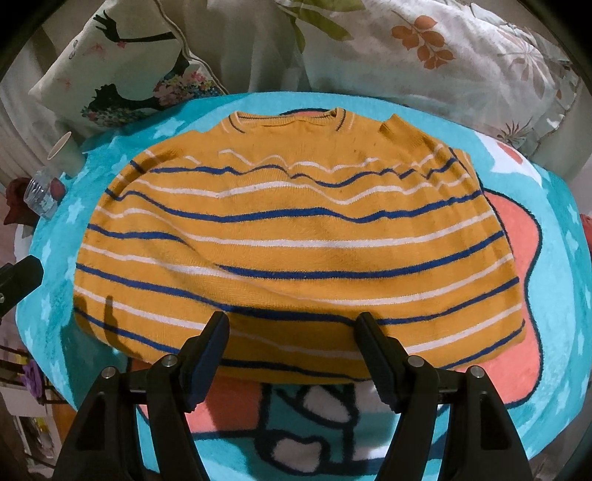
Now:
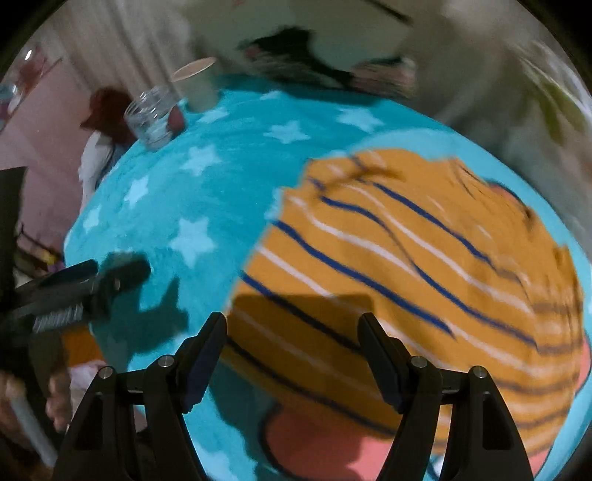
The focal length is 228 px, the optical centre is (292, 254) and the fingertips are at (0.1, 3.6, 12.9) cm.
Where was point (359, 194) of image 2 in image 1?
[135, 183]
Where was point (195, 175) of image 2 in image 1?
[72, 224]
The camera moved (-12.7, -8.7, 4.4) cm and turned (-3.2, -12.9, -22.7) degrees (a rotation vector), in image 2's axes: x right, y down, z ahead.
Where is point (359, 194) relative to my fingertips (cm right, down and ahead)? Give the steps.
Same point in image 1: (135, 183)
Lens distortion: too large to triangulate
Depth by eye ≈ 16.2 cm
Right of the camera ≈ 5.1 cm
Down from the camera ≈ -4.6 cm
From the fingertips = (right, down, depth) - fingertips = (5.1, -4.6, 16.2) - (0.1, 3.6, 12.9) = (5.0, -8.2, 3.3) cm
Between the fingers? no
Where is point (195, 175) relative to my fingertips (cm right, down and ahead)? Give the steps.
Same point in image 1: (72, 224)
Lens distortion: too large to triangulate
Depth by eye ≈ 25.0 cm
Right of the camera ≈ -12.0 cm
Down from the camera ≈ -9.8 cm
From the fingertips = (right, down, depth) - fingertips = (-12.0, -9.8, 25.0) - (0.1, 3.6, 12.9) = (-12.1, -13.4, 12.1) cm
Between the fingers? no
